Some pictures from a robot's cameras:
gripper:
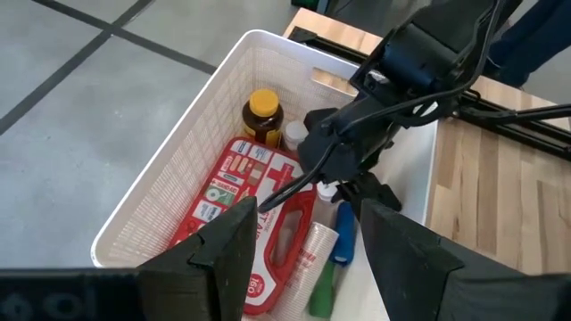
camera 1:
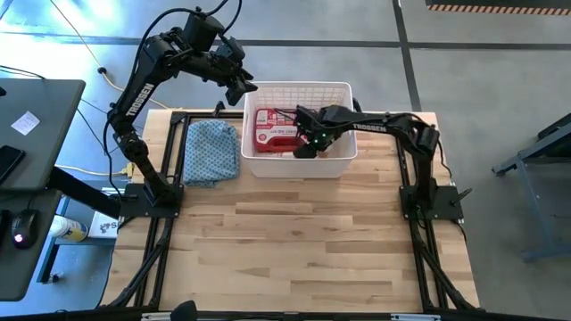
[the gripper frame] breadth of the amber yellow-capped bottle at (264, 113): 0.066 metres
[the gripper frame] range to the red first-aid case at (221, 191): 0.428 metres
